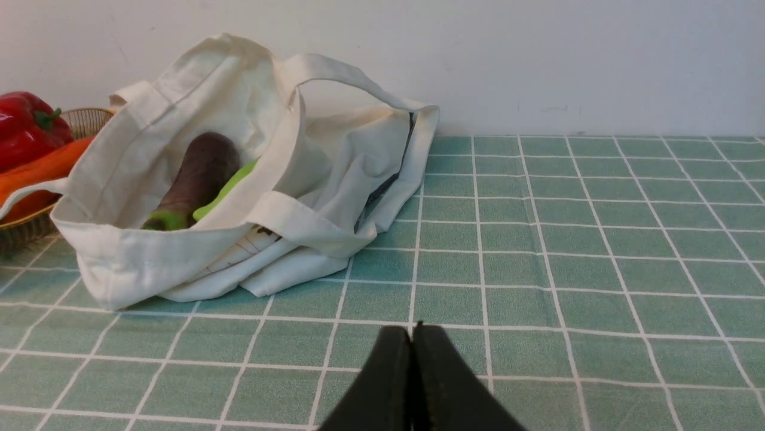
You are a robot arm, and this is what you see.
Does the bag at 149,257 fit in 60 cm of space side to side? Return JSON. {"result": true}
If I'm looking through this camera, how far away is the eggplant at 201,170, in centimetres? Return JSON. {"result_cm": 42.4}
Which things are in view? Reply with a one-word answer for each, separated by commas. Bag, eggplant, pepper, carrot, basket, tablecloth, wall, gripper
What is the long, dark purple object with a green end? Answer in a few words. An eggplant
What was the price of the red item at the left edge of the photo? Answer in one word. Unknown
